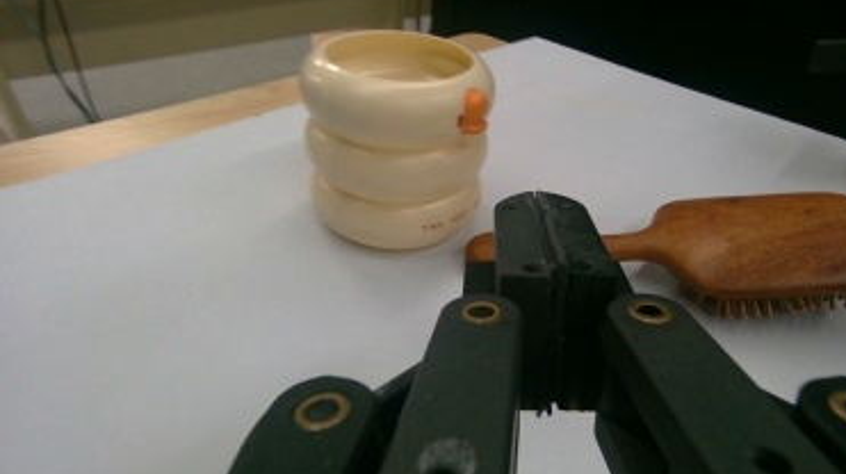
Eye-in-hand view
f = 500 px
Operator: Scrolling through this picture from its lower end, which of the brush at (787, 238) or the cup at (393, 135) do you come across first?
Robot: the brush
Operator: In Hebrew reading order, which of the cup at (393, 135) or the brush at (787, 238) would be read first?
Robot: the brush
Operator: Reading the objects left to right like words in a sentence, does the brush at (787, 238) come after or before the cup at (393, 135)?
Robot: after
